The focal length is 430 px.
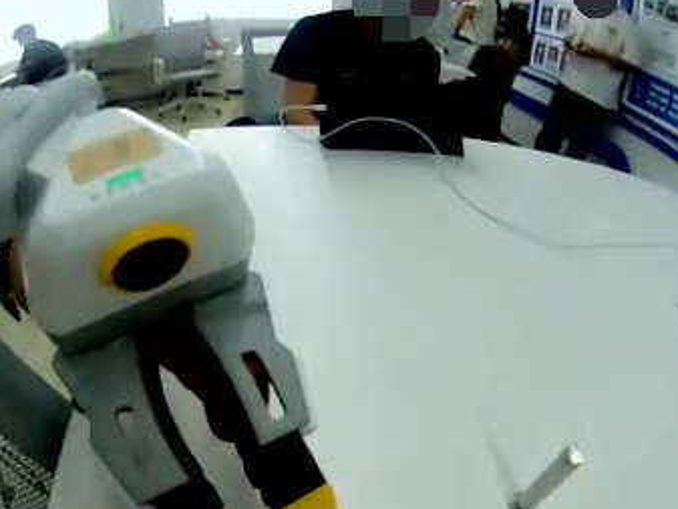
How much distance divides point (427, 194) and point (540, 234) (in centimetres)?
14.6

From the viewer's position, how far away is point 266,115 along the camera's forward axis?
1241mm

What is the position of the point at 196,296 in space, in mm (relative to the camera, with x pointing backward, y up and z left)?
(-141, -14, 49)

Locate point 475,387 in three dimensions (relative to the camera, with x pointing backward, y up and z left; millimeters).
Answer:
(-262, -84, -92)

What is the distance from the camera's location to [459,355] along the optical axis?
11.29 inches

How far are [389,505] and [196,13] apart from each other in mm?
4804

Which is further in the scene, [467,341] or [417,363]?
[467,341]

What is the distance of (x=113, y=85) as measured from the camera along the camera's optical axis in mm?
3892

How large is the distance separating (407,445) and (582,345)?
0.19m

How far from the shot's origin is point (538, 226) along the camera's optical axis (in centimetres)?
48.7

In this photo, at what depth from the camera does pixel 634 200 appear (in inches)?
27.19

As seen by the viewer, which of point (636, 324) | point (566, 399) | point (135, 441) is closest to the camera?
point (135, 441)

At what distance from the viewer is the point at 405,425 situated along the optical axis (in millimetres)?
231

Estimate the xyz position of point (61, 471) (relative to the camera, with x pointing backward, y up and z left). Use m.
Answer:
(-0.175, -0.115, 0.154)

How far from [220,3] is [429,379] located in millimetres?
4691

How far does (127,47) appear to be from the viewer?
367.4cm

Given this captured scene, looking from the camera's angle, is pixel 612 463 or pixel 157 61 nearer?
pixel 612 463

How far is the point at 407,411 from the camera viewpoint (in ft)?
0.79

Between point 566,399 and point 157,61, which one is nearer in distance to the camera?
point 566,399

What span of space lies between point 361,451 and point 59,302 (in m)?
0.18

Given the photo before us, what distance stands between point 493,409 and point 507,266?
186 mm

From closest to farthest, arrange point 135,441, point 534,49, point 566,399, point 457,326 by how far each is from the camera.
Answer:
point 135,441, point 566,399, point 457,326, point 534,49

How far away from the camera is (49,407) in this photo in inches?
7.84
